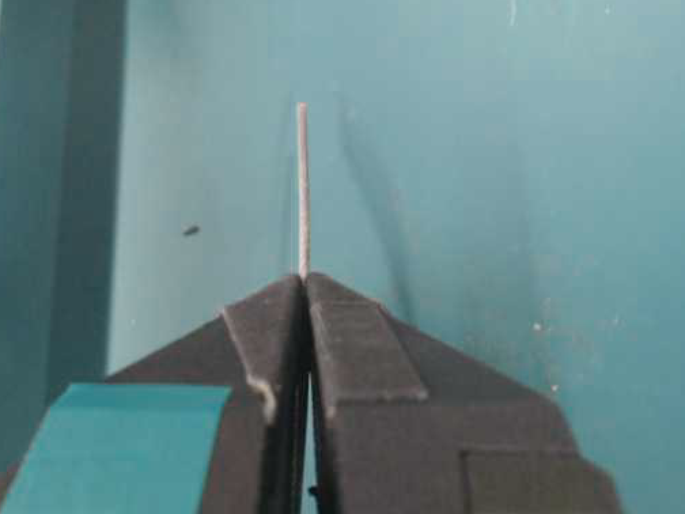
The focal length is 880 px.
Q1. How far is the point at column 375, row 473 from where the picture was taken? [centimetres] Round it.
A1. 7 cm

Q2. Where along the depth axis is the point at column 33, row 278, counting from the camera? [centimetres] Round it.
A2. 20 cm

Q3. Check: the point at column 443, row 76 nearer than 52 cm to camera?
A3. yes

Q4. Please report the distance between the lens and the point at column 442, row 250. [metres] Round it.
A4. 0.20 m

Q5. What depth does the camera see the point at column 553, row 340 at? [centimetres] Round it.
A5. 20 cm

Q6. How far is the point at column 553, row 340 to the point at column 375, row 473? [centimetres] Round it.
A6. 13 cm

